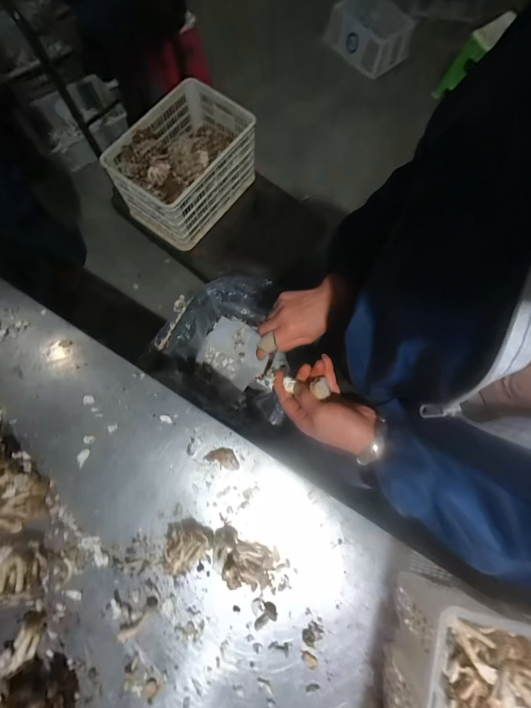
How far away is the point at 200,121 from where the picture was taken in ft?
4.344

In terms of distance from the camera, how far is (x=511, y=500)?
0.249m

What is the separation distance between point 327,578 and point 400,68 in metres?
2.871

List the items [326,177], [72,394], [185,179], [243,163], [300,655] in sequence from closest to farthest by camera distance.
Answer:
[300,655] < [72,394] < [185,179] < [243,163] < [326,177]

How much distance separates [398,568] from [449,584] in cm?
8.7

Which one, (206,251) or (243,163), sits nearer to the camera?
(243,163)

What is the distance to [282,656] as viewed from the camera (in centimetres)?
53.1

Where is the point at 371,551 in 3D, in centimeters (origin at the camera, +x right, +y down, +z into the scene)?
(20.5, 38.2, 57.5)

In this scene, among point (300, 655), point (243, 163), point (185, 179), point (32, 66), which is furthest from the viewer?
point (32, 66)

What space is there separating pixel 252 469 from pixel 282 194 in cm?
134.1

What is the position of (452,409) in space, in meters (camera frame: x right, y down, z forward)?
(0.136, 0.040, 0.216)

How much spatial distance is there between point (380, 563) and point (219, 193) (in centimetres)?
136.8

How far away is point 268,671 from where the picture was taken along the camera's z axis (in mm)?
527

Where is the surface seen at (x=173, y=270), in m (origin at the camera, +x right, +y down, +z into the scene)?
(-0.423, -0.383, 1.370)

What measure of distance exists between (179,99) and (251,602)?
1.719 meters

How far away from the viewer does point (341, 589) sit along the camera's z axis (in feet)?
1.835

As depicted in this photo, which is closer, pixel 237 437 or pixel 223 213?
pixel 237 437

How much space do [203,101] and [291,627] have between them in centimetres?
178.6

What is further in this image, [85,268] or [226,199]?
[85,268]

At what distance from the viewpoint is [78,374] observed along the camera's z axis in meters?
0.649

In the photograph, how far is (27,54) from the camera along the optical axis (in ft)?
5.546

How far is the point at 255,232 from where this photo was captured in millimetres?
1484

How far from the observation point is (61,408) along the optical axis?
629 mm
